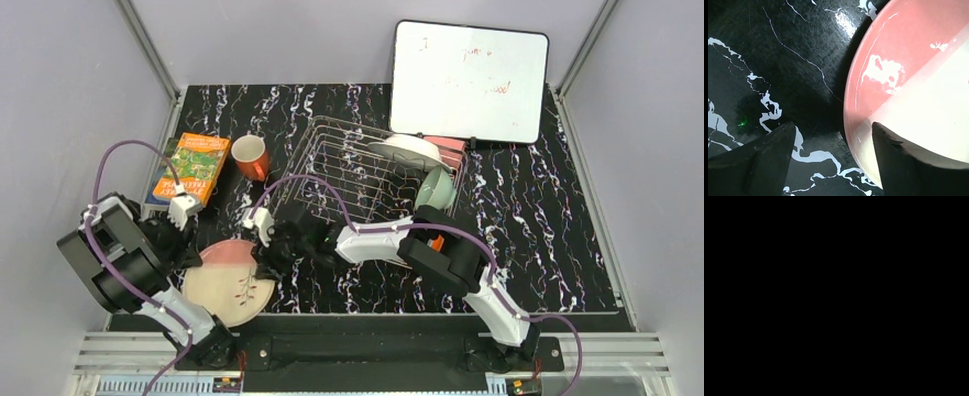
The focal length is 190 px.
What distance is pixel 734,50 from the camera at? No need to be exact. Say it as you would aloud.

Thirteen centimetres.

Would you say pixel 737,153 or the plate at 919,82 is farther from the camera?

The plate at 919,82.

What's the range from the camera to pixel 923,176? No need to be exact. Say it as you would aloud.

Six centimetres.

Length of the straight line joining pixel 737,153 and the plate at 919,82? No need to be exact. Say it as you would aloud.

Fourteen centimetres.

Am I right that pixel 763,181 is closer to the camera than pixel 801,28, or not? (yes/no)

Yes.

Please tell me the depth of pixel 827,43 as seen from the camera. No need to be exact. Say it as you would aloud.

Fourteen centimetres.

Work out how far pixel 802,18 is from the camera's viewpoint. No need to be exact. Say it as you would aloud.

Thirteen centimetres.

